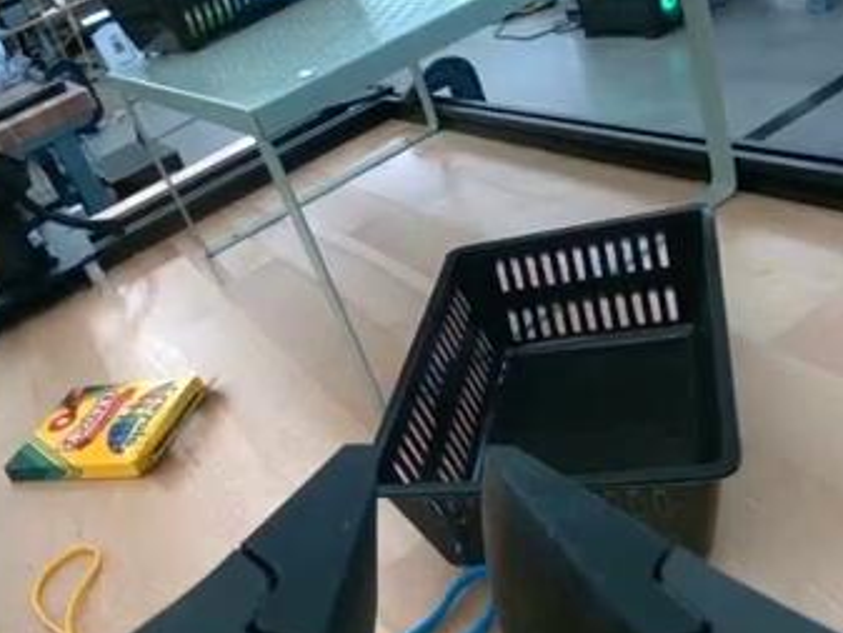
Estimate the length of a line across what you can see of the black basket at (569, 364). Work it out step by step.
Real size: about 11.3 cm
Opposite edges: (395, 394), (732, 379)
Apparent size = sqrt((732 - 395)^2 + (394 - 379)^2) = 337 px
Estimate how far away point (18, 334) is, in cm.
64.9
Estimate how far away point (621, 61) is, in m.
3.123
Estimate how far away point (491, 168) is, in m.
0.581
